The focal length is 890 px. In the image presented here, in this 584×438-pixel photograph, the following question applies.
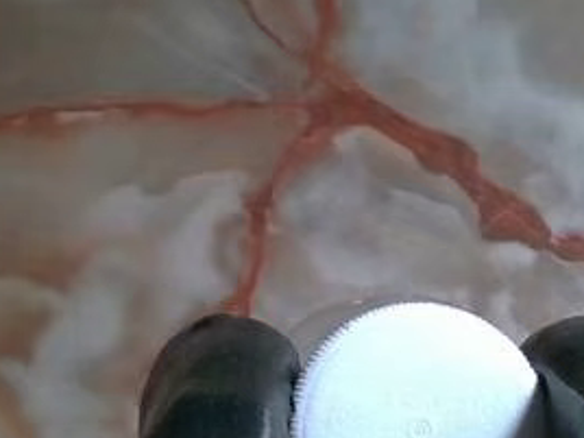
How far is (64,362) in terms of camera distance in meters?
0.233

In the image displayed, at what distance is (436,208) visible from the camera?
0.239 meters

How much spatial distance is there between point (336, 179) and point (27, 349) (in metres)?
0.095

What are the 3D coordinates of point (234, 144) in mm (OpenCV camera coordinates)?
(-16, -20, 250)

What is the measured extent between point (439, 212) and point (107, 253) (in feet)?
0.298

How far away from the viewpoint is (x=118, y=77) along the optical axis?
10.26 inches

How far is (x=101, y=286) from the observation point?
23.9 centimetres

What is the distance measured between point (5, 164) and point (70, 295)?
0.044m

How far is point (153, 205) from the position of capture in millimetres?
246

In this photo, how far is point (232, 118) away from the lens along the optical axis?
25.3 cm

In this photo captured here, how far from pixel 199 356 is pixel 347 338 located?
0.63 inches

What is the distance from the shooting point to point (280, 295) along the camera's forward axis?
234 mm

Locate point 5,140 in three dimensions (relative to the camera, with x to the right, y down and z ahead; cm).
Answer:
(-8.0, -2.1, 25.6)

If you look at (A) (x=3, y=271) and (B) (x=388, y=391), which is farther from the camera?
(A) (x=3, y=271)

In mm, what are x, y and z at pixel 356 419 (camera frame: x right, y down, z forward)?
(7, 21, 90)

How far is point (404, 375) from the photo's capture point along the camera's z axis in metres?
0.092

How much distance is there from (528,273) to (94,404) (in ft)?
0.392

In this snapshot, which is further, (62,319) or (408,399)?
(62,319)

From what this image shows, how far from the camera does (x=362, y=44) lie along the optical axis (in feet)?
0.847

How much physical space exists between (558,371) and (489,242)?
147mm
